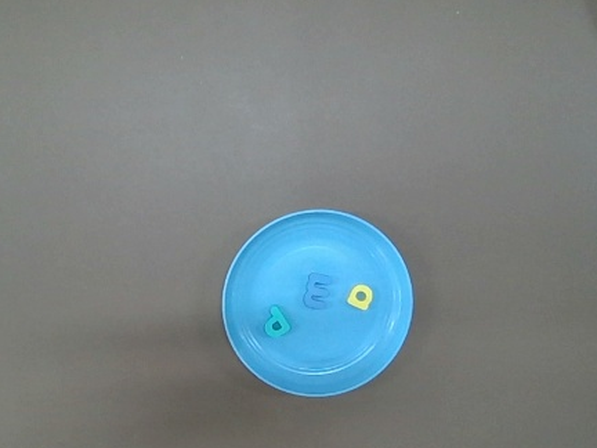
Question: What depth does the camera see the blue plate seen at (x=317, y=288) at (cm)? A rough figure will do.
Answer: 57 cm

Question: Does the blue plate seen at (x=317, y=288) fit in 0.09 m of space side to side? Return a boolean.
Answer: False

